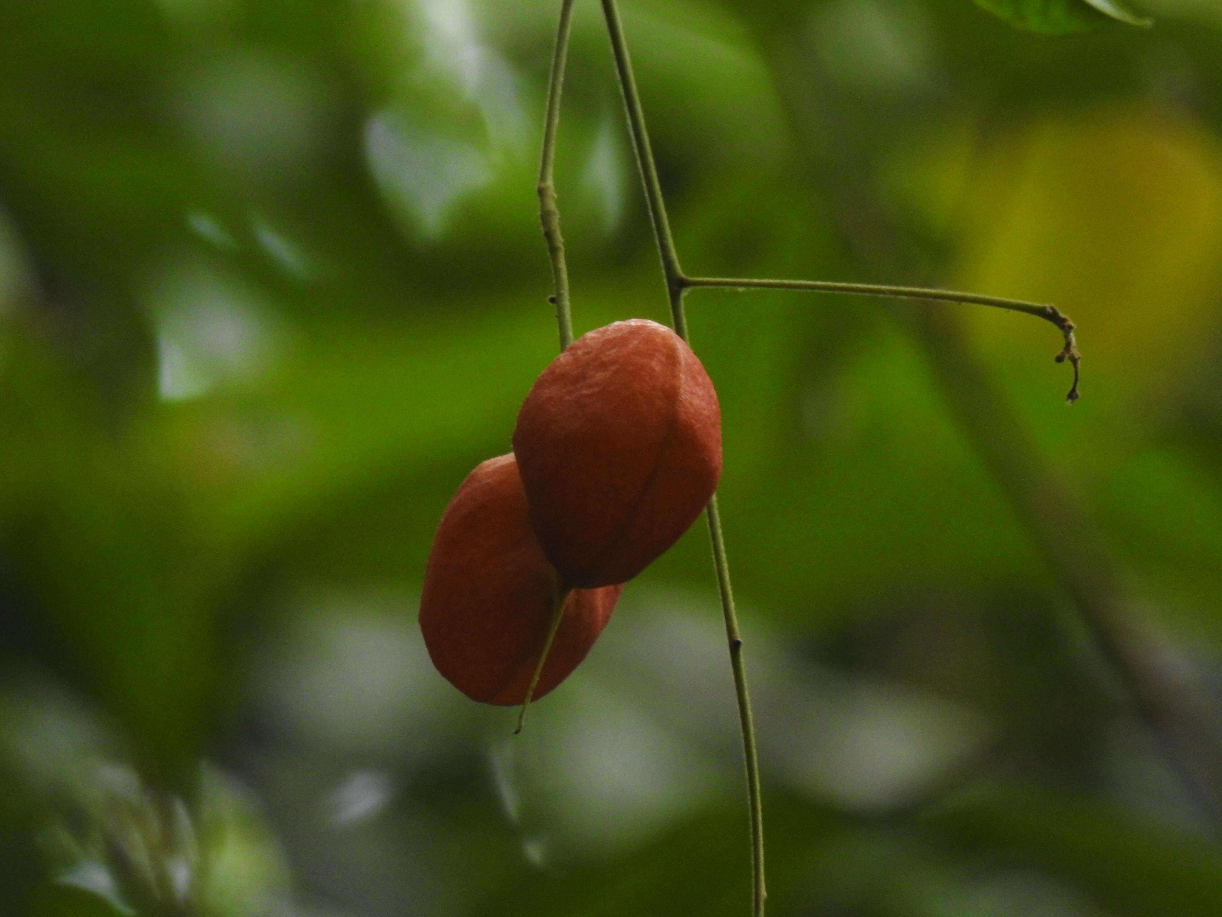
gripper aperture needed for the orange seed pod at [618, 451]?
[A] 1.4 inches
[B] 0.7 inches
Answer: B
Length of the hanging fruit pair?
[A] 0.4 inches
[B] 1.4 inches
[C] 0.8 inches
Answer: B
distance the hanging fruit pair at [571, 510] and the dried branch tip at [1067, 349]
[A] 2.0 inches
[B] 1.0 inches
Answer: A
Guess how far the hanging fruit pair is from the lens.
[A] 1.8 inches
[B] 8.0 inches
[C] 3.8 inches
Answer: B
